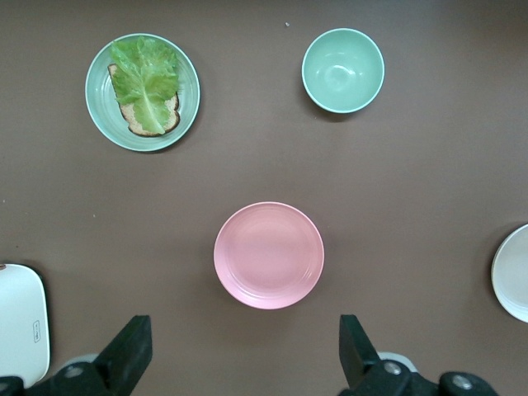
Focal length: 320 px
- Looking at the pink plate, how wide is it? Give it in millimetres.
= 198
